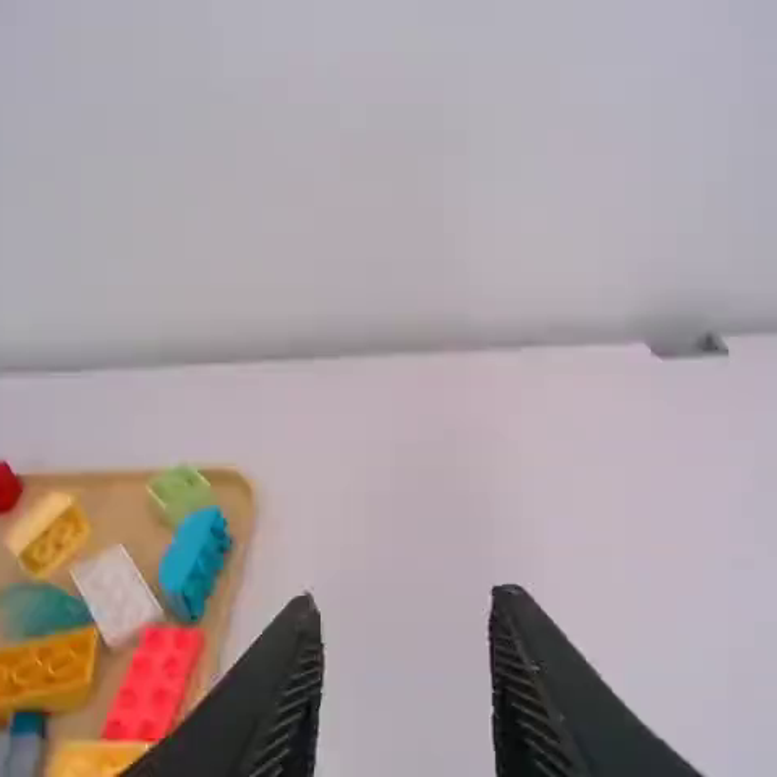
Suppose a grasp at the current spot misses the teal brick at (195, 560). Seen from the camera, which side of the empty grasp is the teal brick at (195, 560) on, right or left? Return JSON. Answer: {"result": "left"}
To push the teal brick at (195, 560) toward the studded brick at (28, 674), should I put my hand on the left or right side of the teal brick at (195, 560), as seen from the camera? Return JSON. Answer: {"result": "right"}
